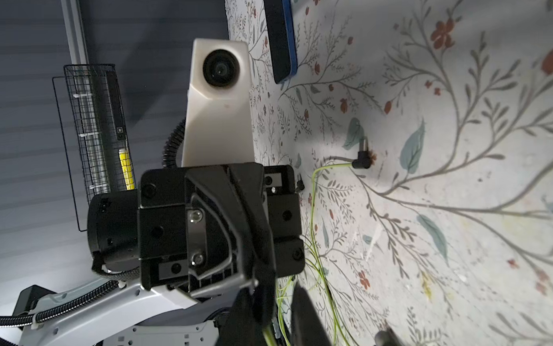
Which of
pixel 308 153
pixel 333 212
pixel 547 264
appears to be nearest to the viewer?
pixel 547 264

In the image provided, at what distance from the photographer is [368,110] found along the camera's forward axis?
0.188m

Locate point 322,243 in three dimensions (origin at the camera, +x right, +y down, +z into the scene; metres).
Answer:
(0.050, 0.070, 0.303)

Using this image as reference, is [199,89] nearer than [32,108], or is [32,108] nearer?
[199,89]

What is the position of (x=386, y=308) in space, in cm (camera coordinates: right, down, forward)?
(8.2, 9.3, 20.8)

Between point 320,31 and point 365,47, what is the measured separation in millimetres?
69

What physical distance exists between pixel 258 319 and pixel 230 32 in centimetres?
67.8

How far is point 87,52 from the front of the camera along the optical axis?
64.5 cm

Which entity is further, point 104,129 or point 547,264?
point 104,129

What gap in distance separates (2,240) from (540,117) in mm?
917

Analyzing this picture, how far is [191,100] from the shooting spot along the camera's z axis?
0.150m

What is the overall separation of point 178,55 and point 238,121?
2.149 ft

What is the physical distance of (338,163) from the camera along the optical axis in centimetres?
24.1

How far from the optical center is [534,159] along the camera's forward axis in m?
0.101

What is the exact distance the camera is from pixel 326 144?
0.845 feet

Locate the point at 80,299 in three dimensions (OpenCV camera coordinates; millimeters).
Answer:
(-204, 121, 289)

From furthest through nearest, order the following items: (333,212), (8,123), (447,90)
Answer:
1. (8,123)
2. (333,212)
3. (447,90)

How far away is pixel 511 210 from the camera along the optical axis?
0.112m

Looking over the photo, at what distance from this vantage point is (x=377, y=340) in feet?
0.689

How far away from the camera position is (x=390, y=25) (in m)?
0.155

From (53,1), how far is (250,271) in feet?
2.710

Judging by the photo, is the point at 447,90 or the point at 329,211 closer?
the point at 447,90

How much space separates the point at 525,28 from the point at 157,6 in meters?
0.803
